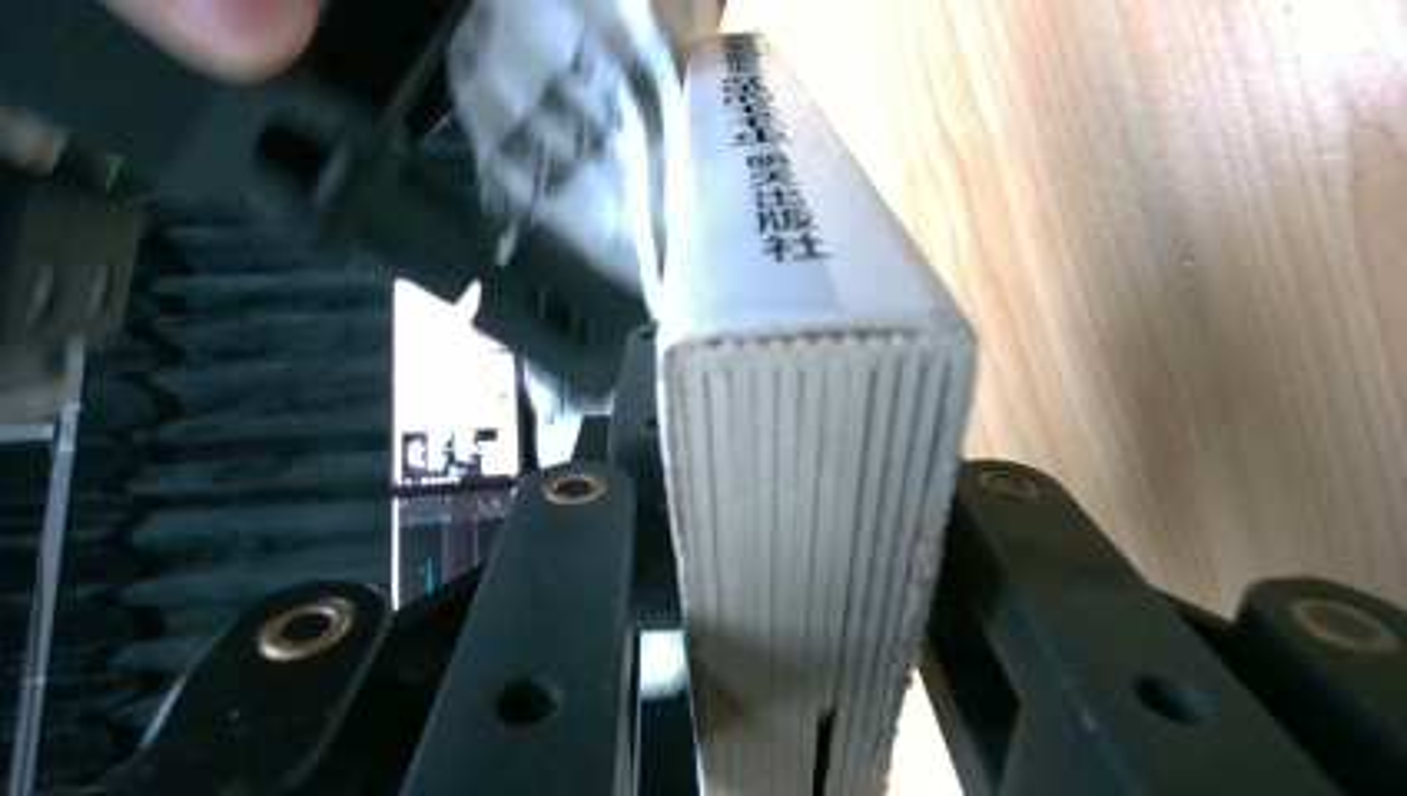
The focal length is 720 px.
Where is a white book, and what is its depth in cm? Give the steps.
Position in the image: (814, 326)
Endpoints: (662, 414), (963, 414)
Apparent size = 963 − 662 = 301 px
Actual size ≈ 2.3 cm
Distance = focal length × actual size / apparent size = 720 × 2.3 / 301 = 5.5 cm
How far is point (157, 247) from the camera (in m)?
2.223
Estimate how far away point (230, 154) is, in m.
0.102
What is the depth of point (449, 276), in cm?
12.4
